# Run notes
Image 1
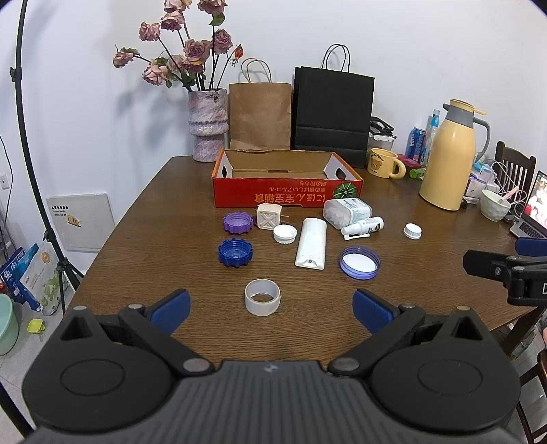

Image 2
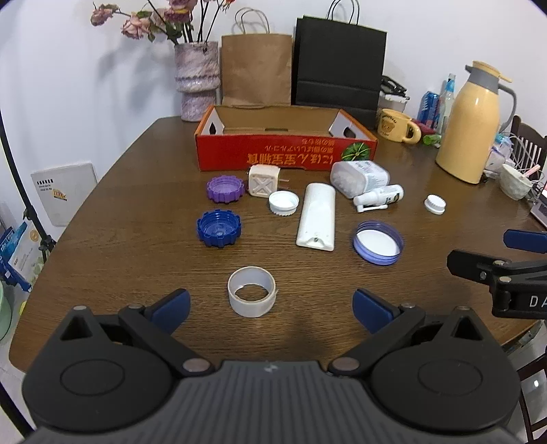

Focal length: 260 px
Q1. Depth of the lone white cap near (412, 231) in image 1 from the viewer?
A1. 47.7 cm.

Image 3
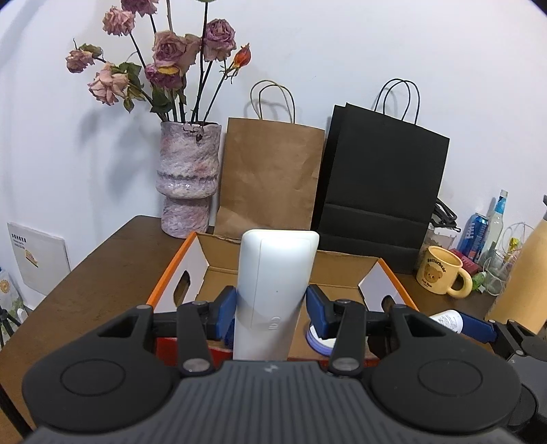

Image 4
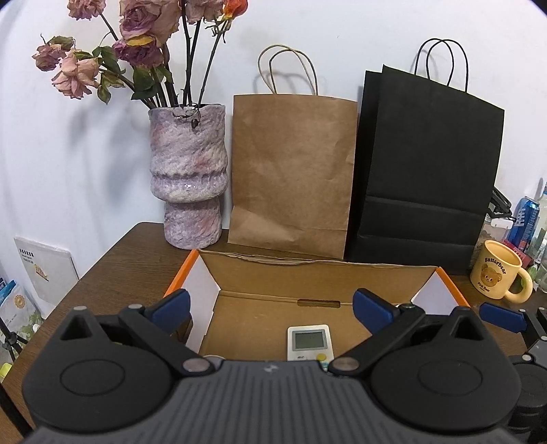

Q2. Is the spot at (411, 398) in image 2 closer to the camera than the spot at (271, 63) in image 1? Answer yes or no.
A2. Yes.

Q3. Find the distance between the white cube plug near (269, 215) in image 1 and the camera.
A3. 46.6 cm.

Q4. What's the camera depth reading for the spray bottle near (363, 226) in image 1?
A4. 46.7 cm.

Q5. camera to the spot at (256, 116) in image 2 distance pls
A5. 59.6 cm.

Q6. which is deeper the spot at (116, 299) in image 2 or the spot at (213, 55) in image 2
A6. The spot at (213, 55) in image 2.

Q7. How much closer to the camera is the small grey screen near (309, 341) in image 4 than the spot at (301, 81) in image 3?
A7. 24.2 cm.

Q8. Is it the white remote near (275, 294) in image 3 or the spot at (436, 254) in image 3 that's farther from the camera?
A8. The spot at (436, 254) in image 3.

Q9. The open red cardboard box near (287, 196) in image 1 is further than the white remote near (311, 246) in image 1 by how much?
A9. 12.5 cm.

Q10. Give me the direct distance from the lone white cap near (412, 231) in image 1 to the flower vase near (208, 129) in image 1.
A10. 63.9 cm.

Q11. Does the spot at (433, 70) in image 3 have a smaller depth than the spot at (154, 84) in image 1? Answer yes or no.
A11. Yes.

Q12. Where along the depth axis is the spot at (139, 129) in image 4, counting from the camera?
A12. 45.2 cm.

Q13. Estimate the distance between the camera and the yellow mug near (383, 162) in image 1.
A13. 75.5 cm.

